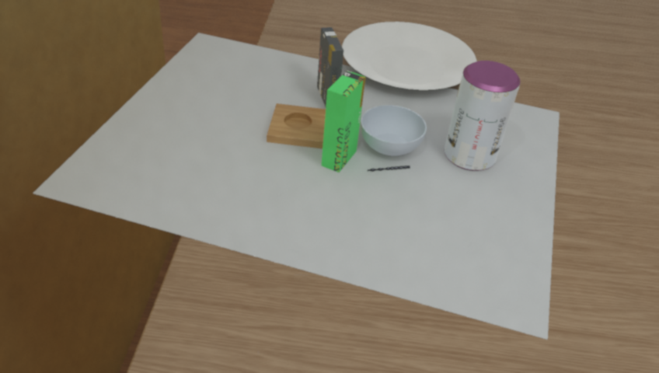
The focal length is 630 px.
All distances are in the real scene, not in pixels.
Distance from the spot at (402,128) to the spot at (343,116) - 141 mm
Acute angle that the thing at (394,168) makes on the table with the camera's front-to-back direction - 74 deg
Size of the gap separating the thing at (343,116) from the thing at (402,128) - 7 mm
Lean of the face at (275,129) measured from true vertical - 90 deg
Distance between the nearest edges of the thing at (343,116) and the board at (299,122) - 5 mm
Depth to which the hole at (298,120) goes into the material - 8 mm
